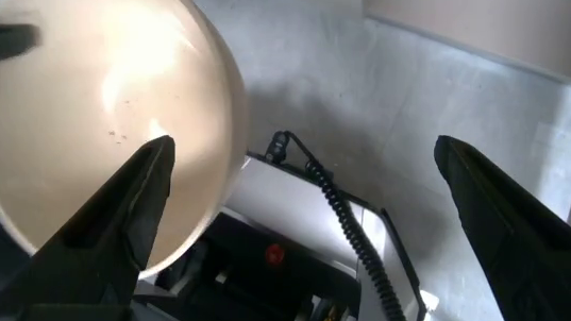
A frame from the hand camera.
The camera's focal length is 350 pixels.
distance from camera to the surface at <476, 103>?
67.1 centimetres

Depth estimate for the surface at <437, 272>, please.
70.1 centimetres

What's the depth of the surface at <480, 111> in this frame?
67.0 centimetres

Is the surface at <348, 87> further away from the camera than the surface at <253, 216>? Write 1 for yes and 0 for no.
1

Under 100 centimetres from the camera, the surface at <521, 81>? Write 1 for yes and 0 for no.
1

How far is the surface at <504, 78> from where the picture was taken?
66.0 centimetres

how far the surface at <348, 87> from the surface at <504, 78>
29.4 centimetres

